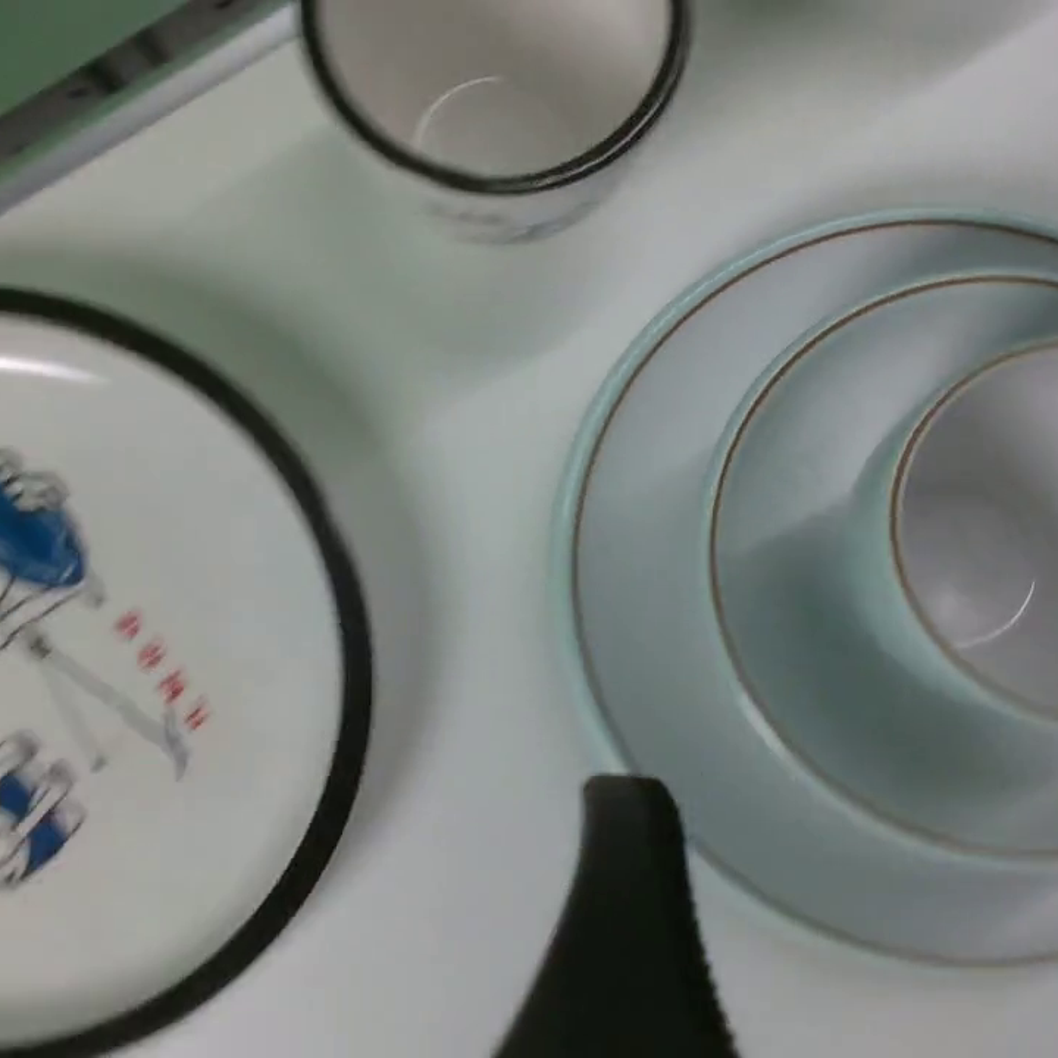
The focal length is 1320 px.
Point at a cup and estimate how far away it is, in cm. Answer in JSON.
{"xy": [501, 97], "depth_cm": 32.4}
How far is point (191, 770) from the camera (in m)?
0.306
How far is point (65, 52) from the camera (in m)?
0.326
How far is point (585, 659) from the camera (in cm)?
31.1
